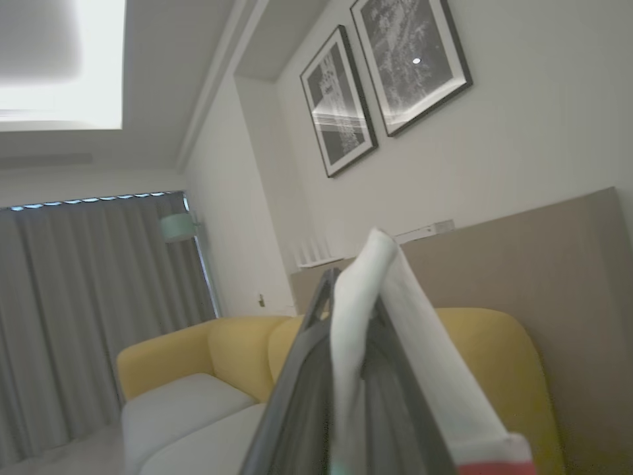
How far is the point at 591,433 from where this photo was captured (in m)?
0.70

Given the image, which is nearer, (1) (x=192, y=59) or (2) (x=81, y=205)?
(1) (x=192, y=59)

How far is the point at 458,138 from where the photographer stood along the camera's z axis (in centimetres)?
113.2

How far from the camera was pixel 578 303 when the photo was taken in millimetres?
702

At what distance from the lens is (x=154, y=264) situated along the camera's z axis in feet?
11.33

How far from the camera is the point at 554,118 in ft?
2.86

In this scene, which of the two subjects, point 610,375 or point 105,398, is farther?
point 105,398

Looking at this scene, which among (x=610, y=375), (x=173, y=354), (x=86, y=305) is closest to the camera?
(x=610, y=375)

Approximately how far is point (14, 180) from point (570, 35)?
3.89 meters

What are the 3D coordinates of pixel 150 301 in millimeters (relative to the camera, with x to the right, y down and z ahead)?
(-1676, 647, 3349)

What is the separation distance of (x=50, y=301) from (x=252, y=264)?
6.662 ft

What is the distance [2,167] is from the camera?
2.67 m

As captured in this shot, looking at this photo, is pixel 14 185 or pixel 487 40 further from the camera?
pixel 14 185

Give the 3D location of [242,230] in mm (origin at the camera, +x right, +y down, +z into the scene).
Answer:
(-535, -48, 2406)

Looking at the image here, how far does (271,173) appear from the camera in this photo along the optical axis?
80.50 inches

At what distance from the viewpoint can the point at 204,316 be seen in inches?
139.82

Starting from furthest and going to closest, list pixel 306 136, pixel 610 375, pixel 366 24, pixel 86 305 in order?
pixel 86 305
pixel 306 136
pixel 366 24
pixel 610 375

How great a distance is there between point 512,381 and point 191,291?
11.125ft

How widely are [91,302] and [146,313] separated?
0.47 m

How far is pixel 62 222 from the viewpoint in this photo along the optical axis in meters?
3.13

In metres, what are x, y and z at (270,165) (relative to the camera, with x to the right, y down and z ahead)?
(-0.284, -0.443, 2.052)

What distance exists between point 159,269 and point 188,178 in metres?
1.00

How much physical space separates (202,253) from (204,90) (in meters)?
1.60
